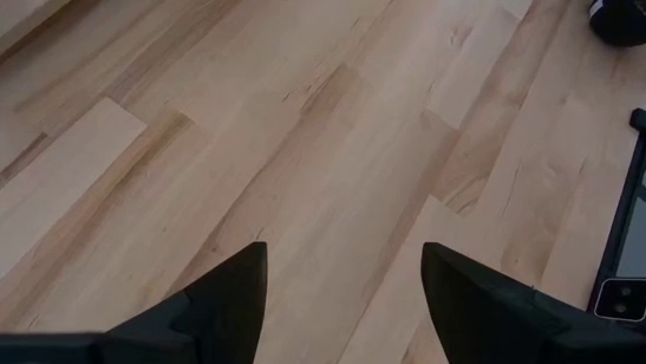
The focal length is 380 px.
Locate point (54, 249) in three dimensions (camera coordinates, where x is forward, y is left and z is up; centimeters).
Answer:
(26.2, 19.0, -4.8)

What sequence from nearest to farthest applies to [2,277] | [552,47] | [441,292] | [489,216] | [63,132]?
[441,292] → [2,277] → [63,132] → [489,216] → [552,47]

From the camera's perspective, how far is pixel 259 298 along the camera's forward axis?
0.301 feet

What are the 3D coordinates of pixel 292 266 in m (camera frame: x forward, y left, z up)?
(0.307, 0.025, -0.068)

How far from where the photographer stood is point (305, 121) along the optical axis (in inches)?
13.74

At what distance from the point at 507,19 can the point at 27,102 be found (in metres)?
0.499

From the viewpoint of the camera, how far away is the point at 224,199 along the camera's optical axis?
307 mm

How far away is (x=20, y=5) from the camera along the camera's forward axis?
0.860 feet

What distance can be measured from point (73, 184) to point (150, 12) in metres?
0.166

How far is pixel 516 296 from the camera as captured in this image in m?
0.073

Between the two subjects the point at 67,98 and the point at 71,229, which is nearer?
the point at 71,229

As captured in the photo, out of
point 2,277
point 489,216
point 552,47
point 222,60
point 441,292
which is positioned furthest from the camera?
point 552,47

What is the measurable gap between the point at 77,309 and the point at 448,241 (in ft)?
0.997

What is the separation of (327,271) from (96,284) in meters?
0.172

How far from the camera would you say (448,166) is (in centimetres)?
37.9

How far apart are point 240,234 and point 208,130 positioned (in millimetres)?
92

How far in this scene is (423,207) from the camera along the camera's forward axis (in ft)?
1.173

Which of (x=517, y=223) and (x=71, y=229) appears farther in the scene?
(x=517, y=223)

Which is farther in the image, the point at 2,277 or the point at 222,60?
the point at 222,60

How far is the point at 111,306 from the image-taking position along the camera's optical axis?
0.262m

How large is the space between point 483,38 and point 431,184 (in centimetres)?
20.2

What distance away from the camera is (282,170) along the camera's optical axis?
0.329 meters

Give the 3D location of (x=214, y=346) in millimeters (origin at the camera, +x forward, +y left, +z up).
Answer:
(62, 18, -27)
